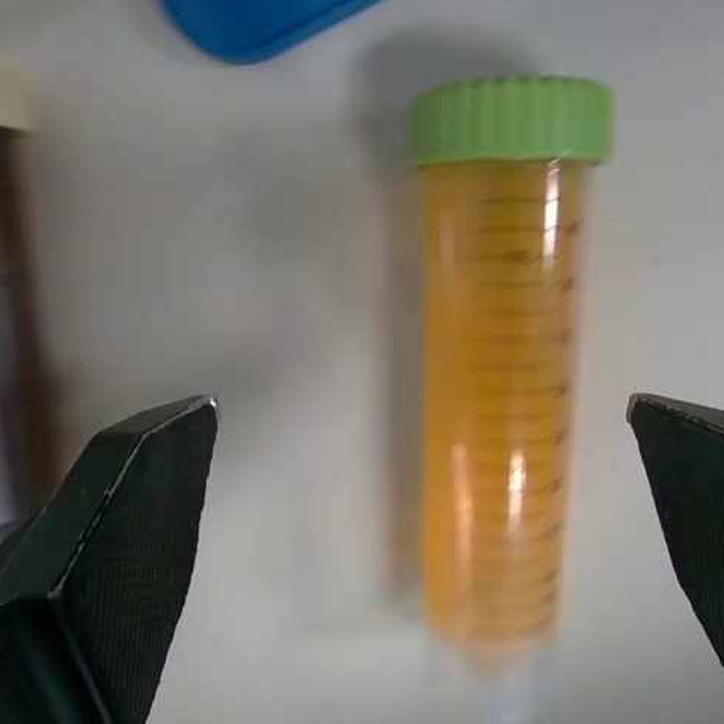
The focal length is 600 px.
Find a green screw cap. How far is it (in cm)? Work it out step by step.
Position in the image: (525, 116)
Edge pixels: (411, 121), (611, 118)
Size in pixels = sqrt((611 - 411)^2 + (121 - 118)^2) = 200 px
Physical size ≈ 3.7 cm
Distance = focal length * physical size / size in pixels = 600 * 3.7 / 200 = 11.1 cm
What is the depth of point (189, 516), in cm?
8.6
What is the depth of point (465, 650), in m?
0.143
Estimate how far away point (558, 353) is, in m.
0.121
